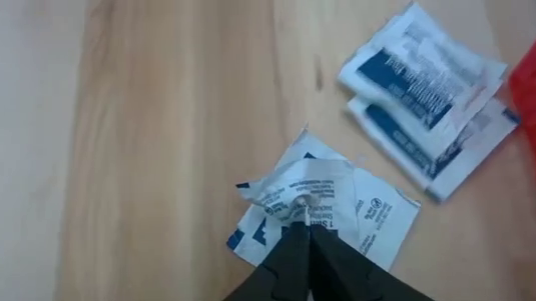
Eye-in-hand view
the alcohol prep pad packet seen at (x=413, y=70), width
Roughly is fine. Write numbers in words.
Five centimetres.
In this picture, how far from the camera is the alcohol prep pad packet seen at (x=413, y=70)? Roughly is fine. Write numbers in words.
Thirteen centimetres.
